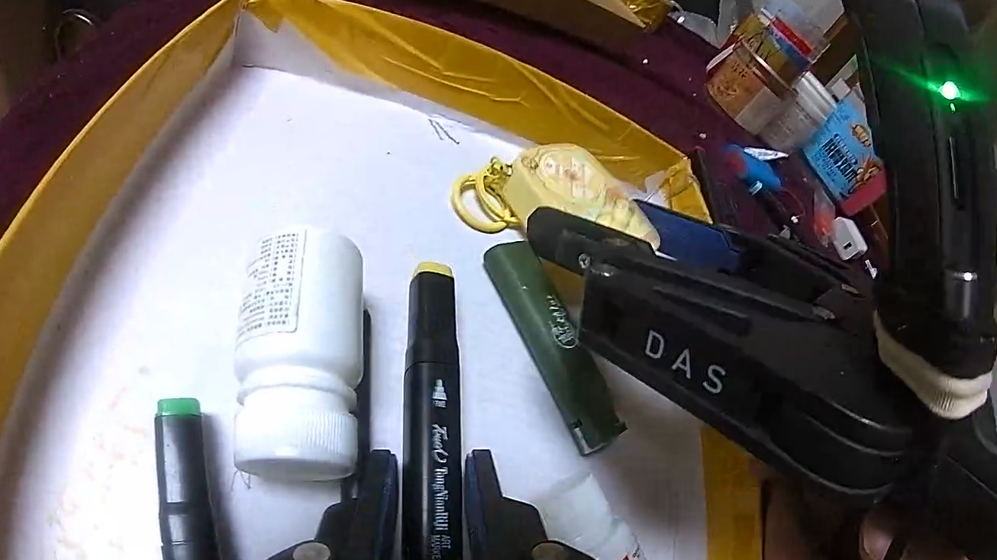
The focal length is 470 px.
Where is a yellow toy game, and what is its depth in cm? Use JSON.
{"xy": [568, 185], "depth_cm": 16.6}
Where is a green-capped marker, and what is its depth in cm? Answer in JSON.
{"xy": [182, 475], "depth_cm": 9.6}
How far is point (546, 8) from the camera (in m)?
0.281
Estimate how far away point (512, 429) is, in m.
0.147
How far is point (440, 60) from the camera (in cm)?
17.9
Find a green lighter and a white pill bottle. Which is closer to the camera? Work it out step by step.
Green lighter: pixel (551, 345), depth ≈ 15.3 cm
White pill bottle: pixel (299, 345), depth ≈ 10.4 cm
Compare the depths: 10.4 < 15.3
Closer: white pill bottle
